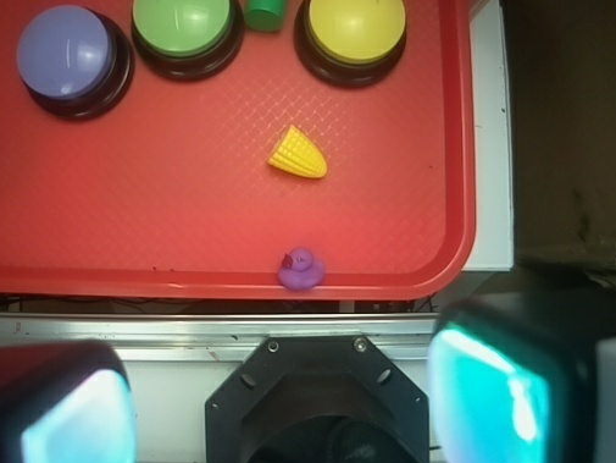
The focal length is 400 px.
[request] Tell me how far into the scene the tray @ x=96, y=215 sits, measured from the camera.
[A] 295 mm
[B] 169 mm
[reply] A
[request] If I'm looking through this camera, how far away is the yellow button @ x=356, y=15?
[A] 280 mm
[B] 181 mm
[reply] A
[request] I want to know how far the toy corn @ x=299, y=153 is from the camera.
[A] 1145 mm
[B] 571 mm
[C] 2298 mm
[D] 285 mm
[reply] D
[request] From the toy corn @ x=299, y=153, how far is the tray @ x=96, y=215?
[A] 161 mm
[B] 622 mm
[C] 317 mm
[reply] A
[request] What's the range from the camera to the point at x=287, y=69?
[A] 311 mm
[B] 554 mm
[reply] A
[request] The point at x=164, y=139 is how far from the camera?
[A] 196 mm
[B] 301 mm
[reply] B
